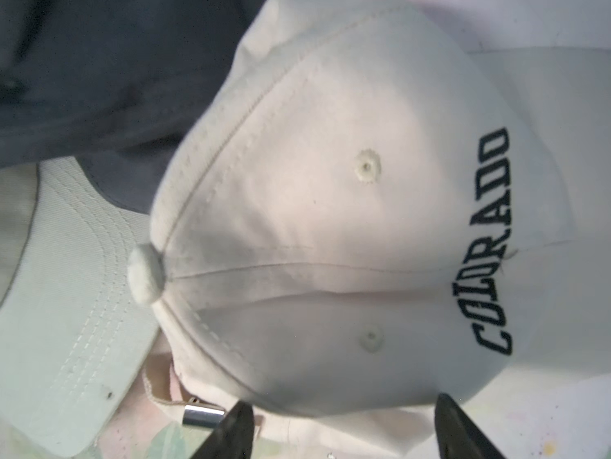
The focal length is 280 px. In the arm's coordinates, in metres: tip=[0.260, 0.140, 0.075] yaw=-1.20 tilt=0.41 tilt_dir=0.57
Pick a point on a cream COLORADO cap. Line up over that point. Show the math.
Cream COLORADO cap: pixel (324, 209)
Going straight down, the gripper lands at: (346, 347)
Offset right in the image ≈ -0.007 m
Offset up in the image ≈ 0.063 m
Image right, in the arm's axes = (cos(yaw), sin(yaw)) = (cos(-1.20), sin(-1.20)) = (0.362, -0.932)
Image up, in the arm's axes = (-sin(yaw), cos(yaw)) = (0.932, 0.362)
Move = offset right × image right + offset up × image up = -0.007 × (0.362, -0.932) + 0.063 × (0.932, 0.362) = (0.056, 0.029) m
Goal = tip + move = (0.260, 0.140) + (0.056, 0.029) = (0.316, 0.169) m
Distance to move = √(0.056² + 0.029²) = 0.063 m
Already lined up (within 0.02 m)? 0.063 ≥ 0.02, so no
